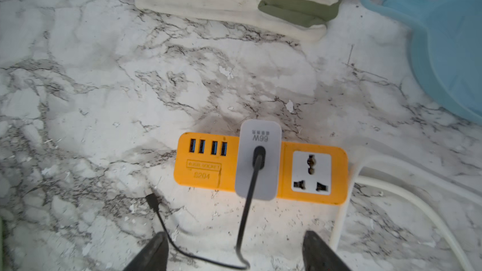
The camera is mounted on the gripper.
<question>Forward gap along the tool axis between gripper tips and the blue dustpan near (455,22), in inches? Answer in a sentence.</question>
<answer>In the gripper's forward direction, the gap from the tips to the blue dustpan near (455,22) measures 6.7 inches.</answer>
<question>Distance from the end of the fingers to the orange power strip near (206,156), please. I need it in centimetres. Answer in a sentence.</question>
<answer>The orange power strip near (206,156) lies roughly 9.6 centimetres from the fingertips.</answer>
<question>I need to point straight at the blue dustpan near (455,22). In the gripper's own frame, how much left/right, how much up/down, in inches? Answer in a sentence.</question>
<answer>To line the gripper up with the blue dustpan near (455,22) in its own frame, it should move 9.3 inches to the right and 3.9 inches up.</answer>
